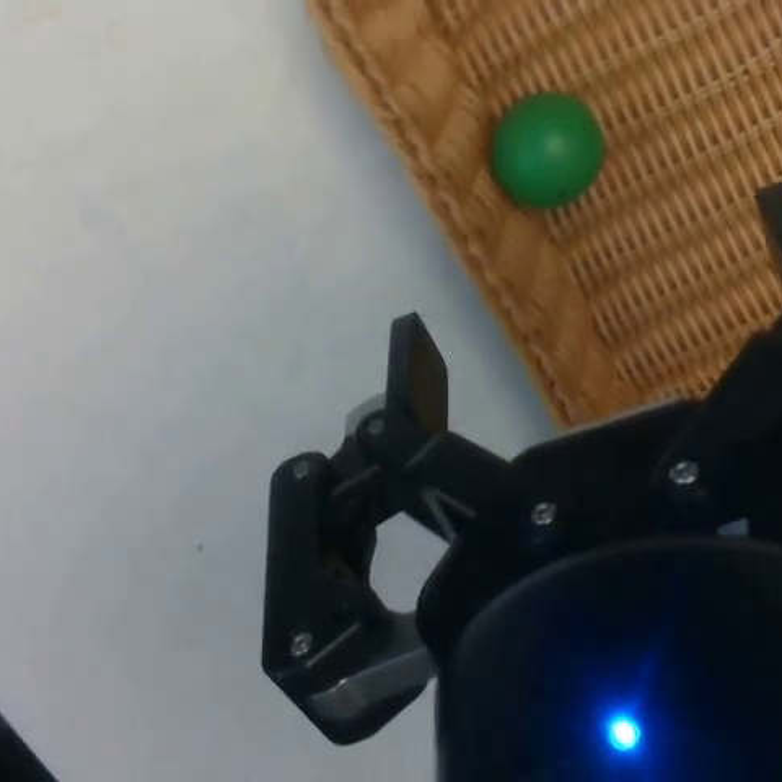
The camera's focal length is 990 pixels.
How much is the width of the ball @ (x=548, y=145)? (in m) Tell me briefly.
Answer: The real width of the ball @ (x=548, y=145) is roughly 0.044 m.
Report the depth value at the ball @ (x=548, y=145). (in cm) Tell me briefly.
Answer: The ball @ (x=548, y=145) sits 37.7 cm from the camera.
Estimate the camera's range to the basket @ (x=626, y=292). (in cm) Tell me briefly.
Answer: From where the picture was taken, the basket @ (x=626, y=292) is about 44.0 cm away.
